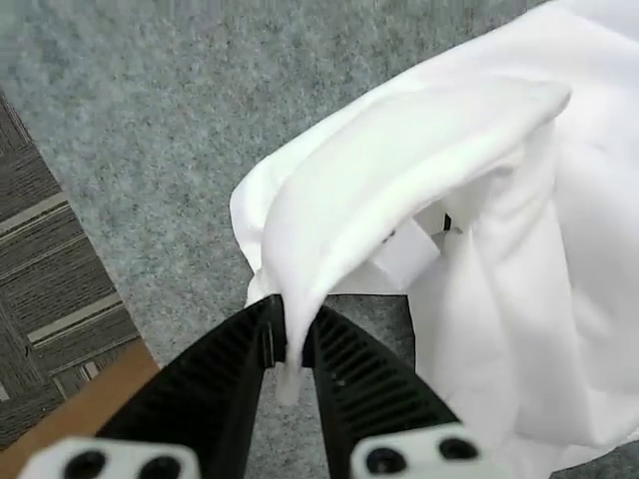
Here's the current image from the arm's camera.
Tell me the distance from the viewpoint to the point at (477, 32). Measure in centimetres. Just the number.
19.6
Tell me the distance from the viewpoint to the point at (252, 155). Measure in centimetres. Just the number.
21.9
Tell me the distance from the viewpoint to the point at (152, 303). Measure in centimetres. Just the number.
23.8
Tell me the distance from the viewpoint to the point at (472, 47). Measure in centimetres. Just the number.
19.0
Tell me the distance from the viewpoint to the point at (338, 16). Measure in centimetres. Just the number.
20.0
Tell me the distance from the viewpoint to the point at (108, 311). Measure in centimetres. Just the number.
111.2
